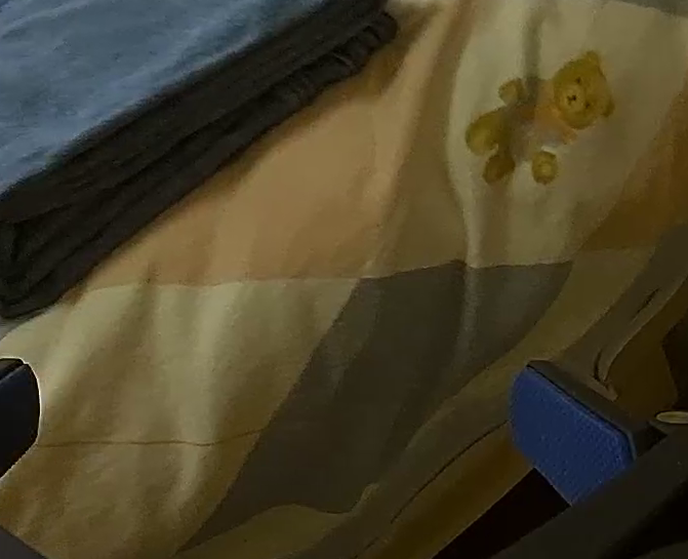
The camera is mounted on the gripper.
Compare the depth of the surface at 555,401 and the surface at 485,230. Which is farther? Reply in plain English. Of the surface at 555,401 and the surface at 485,230, the camera is farther from the surface at 485,230.
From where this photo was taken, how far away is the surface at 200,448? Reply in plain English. Seen from the camera, the surface at 200,448 lies at a depth of 283 mm.
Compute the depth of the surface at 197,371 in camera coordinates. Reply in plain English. From the viewpoint of this photo, the surface at 197,371 is 281 mm away.
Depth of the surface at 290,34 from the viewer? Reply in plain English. The depth at the surface at 290,34 is 294 mm.
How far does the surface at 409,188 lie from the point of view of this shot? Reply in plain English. Looking through the camera, the surface at 409,188 is about 303 mm away.
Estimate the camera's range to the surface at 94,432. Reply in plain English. The surface at 94,432 has a depth from the camera of 271 mm.
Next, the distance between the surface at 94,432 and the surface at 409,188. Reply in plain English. The vector from the surface at 94,432 to the surface at 409,188 has a length of 154 mm.
